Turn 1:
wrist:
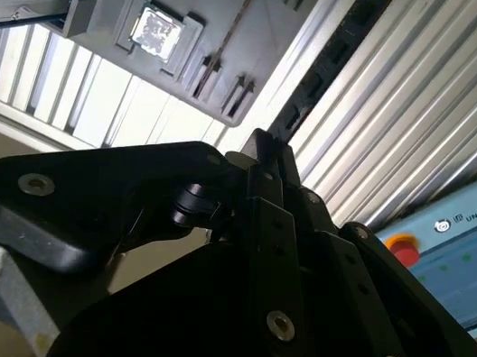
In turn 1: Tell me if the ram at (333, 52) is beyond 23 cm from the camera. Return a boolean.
False
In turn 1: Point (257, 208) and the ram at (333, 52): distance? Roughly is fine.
Close to 8 cm.
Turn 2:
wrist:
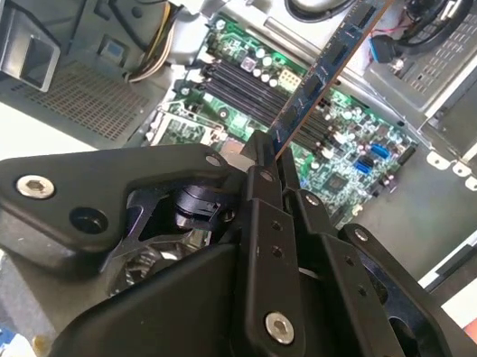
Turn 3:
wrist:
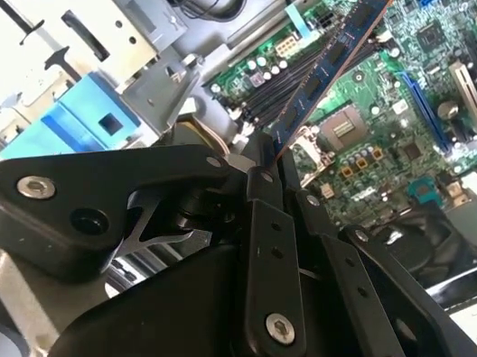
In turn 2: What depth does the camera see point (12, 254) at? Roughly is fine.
Estimated at 7 cm.
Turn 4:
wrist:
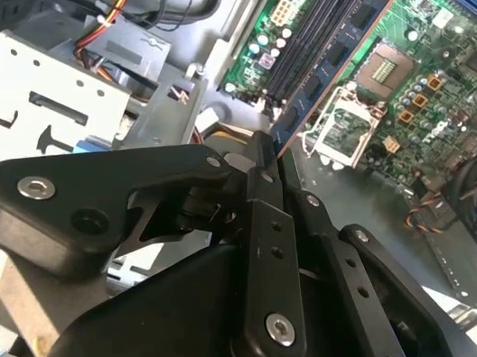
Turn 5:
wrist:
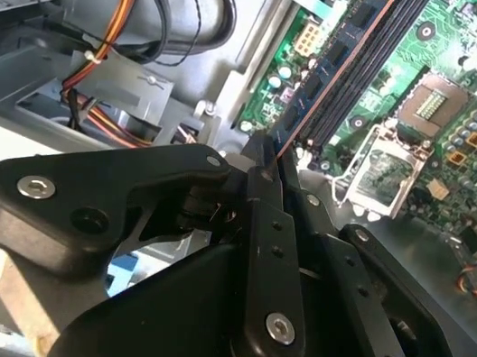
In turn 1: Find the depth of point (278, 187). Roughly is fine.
That's 11 cm.
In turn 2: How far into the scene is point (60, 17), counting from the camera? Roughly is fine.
The camera is 29 cm from point (60, 17).
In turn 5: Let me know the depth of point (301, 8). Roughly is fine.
Roughly 22 cm.
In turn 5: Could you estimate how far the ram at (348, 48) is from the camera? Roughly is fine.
Roughly 13 cm.
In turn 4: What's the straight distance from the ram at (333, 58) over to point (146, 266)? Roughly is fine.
18 cm
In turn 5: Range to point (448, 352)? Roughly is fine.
I'd say 8 cm.
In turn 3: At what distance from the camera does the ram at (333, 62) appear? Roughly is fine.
Approximately 14 cm.
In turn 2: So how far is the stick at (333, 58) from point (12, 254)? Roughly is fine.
Straight line: 12 cm.
